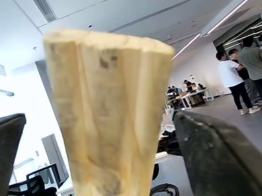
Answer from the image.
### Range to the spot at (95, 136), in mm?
Maybe 79 millimetres.

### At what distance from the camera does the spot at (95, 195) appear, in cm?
The depth is 9.0 centimetres.

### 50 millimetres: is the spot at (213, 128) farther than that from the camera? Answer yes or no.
yes

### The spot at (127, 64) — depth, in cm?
Estimated at 6.9 centimetres.

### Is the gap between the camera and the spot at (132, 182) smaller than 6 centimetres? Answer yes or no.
no

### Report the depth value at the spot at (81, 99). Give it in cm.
That's 7.4 centimetres.

